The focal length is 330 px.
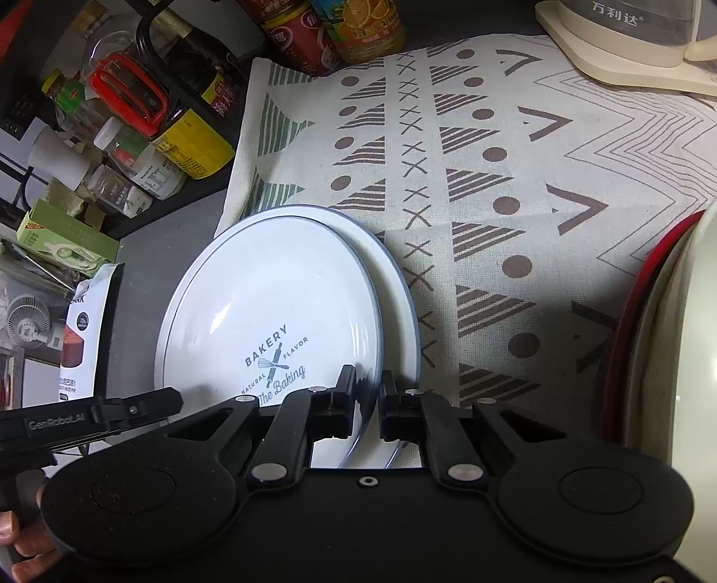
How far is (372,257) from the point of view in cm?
15.7

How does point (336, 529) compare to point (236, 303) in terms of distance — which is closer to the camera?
point (336, 529)

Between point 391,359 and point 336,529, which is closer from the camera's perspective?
point 336,529

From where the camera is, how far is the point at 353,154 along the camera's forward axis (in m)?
0.261

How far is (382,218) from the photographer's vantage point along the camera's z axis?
0.229m

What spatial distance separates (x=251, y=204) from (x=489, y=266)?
0.688 ft

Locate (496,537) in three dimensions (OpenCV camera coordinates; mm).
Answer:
(20, 38, 39)

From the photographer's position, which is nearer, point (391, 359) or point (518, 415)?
point (518, 415)

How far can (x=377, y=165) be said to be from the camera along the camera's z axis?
24.8 cm

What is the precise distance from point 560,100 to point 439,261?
0.588 feet

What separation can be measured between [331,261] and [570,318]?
137 millimetres

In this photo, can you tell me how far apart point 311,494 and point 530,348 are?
15.5cm

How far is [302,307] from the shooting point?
0.183m

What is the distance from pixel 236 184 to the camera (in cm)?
26.8

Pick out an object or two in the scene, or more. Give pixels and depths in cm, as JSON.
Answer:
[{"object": "patterned cloth", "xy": [516, 189], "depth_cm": 20.0}]

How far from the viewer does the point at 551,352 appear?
16.4 centimetres

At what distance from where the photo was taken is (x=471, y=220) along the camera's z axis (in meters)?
0.205

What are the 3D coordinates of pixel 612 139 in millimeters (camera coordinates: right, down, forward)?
(184, -118, 180)
